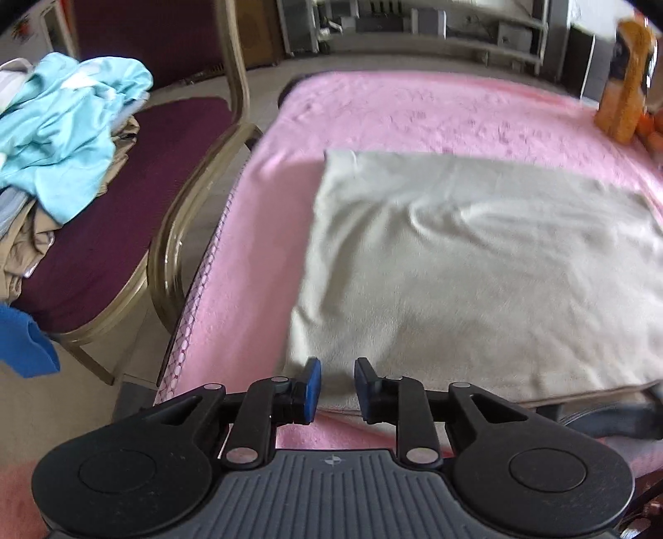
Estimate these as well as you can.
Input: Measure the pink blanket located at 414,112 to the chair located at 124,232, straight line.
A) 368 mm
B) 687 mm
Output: A
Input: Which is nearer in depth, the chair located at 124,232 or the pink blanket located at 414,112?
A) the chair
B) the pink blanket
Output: A
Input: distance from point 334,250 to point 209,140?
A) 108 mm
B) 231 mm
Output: B
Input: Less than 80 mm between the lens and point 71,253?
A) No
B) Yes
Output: A
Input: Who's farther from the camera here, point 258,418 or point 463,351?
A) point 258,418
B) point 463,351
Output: B
